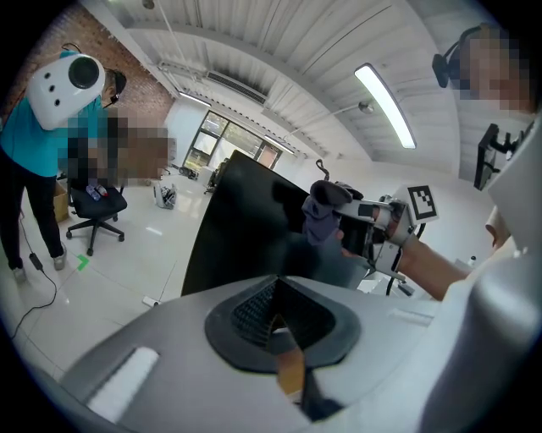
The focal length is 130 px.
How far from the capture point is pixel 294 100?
2.085 meters

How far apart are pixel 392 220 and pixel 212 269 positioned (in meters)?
0.285

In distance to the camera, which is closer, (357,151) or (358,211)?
(358,211)

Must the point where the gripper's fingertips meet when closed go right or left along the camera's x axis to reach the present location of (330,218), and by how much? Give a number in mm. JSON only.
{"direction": "right", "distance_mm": 77}

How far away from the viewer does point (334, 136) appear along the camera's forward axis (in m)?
2.653

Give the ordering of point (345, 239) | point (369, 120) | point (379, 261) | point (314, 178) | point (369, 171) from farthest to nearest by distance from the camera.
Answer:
1. point (314, 178)
2. point (369, 171)
3. point (369, 120)
4. point (345, 239)
5. point (379, 261)

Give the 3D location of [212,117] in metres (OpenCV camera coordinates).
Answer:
(-2.415, -3.803, 4.027)

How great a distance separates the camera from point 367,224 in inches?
7.38

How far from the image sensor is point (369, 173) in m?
2.300

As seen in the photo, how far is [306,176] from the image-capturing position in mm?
4357

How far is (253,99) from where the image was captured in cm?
214.6

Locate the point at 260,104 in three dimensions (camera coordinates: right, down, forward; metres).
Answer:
(-0.287, -2.364, 2.230)

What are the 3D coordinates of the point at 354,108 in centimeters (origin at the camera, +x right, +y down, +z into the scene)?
(129.4, -171.3, 150.2)

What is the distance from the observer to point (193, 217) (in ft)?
6.735

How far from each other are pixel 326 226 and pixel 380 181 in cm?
279.9

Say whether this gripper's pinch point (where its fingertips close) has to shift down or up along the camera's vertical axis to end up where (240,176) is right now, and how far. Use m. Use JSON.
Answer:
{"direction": "up", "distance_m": 0.104}

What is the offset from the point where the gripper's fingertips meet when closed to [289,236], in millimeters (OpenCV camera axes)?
(19, -15, 112)

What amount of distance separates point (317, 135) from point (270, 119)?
1344 mm

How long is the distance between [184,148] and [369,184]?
607.3cm

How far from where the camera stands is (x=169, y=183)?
8.922 feet

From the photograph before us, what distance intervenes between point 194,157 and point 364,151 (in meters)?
5.582

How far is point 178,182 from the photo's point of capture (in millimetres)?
3087

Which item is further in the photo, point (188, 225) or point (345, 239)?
point (188, 225)

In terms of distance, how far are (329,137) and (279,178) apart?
3.561 m

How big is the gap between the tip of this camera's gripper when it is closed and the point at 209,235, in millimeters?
114

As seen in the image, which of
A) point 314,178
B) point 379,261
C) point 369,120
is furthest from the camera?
point 314,178
